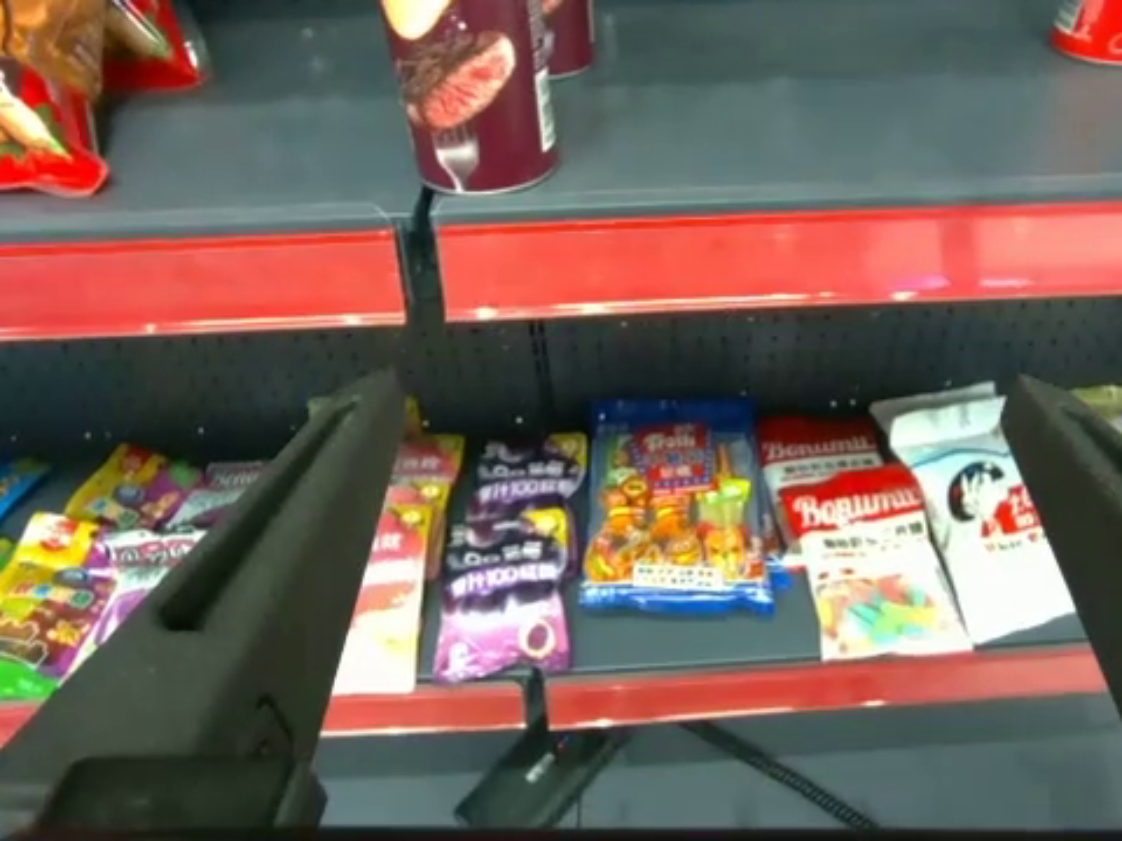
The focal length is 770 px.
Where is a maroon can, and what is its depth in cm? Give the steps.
Location: (468, 43)
Endpoints: (403, 99), (548, 88)
Size in pixels = sqrt((548 - 403)^2 + (99 - 88)^2) = 145 px
Actual size ≈ 6.1 cm
Distance from the camera = focal length * actual size / size in pixels = 770 * 6.1 / 145 = 32.4 cm
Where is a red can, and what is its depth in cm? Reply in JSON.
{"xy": [1097, 38], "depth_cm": 43.9}
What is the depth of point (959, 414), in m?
0.736
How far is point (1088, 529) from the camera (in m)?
0.107
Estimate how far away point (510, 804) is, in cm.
90.0
